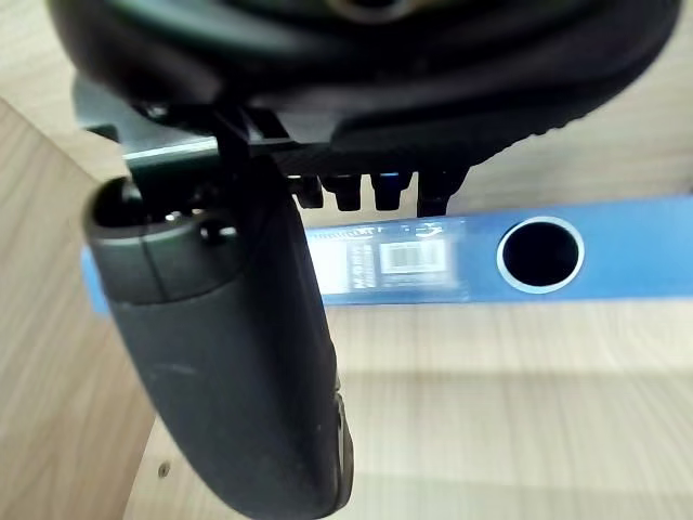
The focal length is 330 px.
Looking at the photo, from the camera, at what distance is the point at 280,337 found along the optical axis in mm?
61

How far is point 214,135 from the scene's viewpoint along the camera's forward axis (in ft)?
0.160

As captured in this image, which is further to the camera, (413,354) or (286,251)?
(413,354)

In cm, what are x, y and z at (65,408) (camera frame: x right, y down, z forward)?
(-24.6, 12.3, 27.8)

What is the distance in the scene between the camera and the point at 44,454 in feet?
0.847

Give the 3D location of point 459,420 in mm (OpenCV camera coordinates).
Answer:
(85, 124, 263)

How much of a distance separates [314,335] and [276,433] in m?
0.021

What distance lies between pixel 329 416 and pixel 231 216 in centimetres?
5.4

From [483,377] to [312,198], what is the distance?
22.7cm

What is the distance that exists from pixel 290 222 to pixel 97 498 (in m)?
0.383

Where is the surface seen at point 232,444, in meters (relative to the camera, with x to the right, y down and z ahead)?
(-0.024, 0.035, 0.065)

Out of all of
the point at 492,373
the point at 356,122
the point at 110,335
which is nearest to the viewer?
the point at 356,122

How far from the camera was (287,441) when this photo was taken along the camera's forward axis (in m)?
0.068

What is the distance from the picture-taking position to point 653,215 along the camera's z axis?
4.51 inches

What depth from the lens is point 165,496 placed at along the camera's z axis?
30.0cm

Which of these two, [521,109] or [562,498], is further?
[562,498]

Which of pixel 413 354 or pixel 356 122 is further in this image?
pixel 413 354

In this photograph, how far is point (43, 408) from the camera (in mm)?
263

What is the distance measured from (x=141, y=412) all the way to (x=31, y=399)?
0.346 ft

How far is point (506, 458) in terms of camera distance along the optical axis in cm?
24.3

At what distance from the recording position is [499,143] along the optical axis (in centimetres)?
6.3

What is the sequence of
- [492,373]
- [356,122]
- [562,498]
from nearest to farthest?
[356,122] → [562,498] → [492,373]

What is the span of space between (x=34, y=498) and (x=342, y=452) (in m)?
0.322
